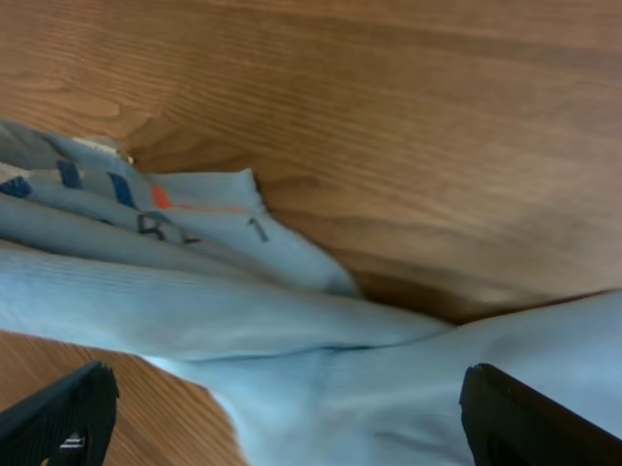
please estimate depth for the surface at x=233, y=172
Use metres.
About 0.257 m from the camera.
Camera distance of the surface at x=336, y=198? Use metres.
Estimated at 0.228 m.
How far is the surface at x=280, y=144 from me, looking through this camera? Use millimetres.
248 mm, roughly.
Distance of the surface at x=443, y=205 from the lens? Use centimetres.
Around 20.4 cm.
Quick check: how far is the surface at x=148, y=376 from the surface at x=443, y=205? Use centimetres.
Around 20.9 cm.
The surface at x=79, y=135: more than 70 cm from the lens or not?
Nope
